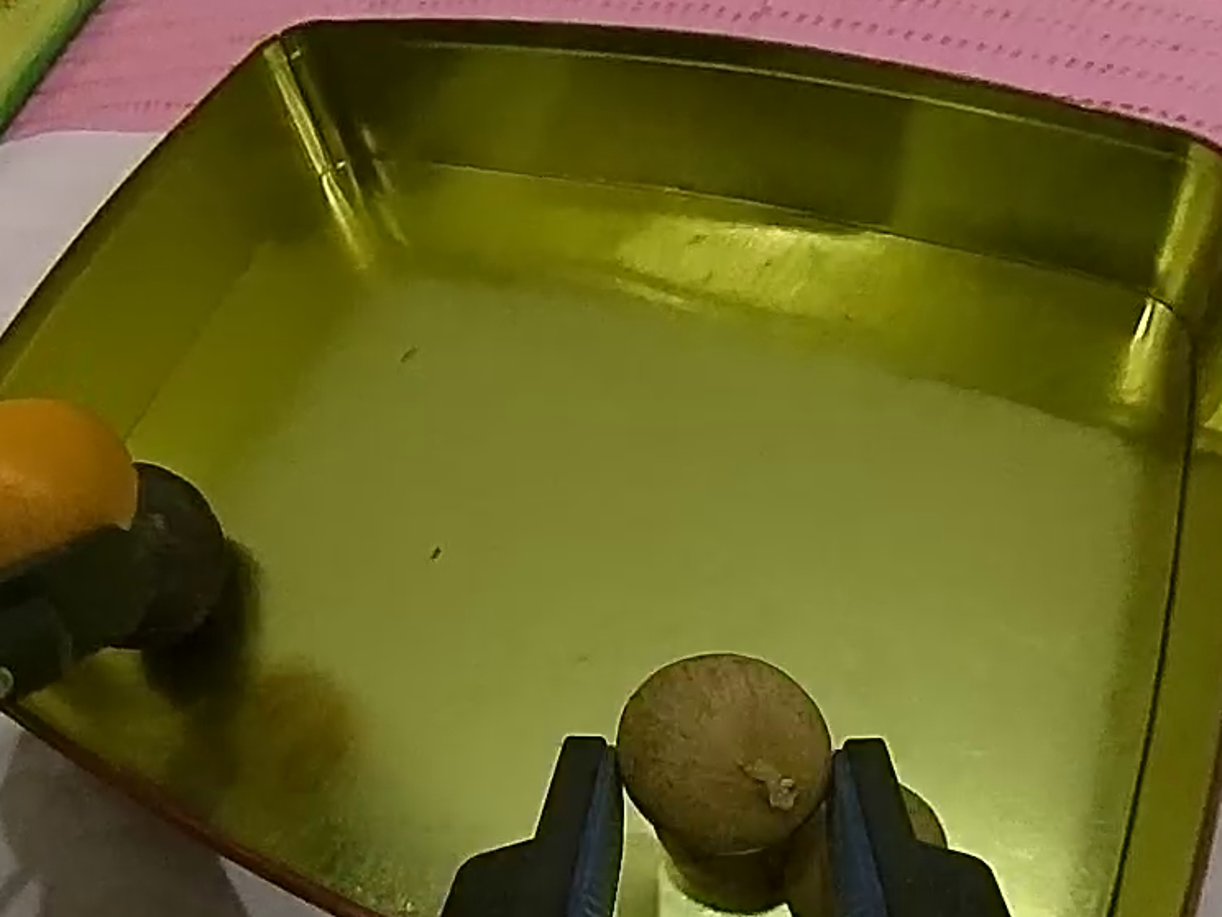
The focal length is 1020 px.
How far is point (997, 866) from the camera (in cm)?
15.8
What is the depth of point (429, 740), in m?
0.178
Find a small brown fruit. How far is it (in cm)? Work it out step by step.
Location: (721, 746)
Edge pixels: (618, 755), (830, 755)
Apparent size = 830 - 618 = 212 px
Physical size ≈ 2.5 cm
Depth = focal length × physical size / apparent size = 1020 × 2.5 / 212 = 12.0 cm
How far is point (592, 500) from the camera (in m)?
0.202
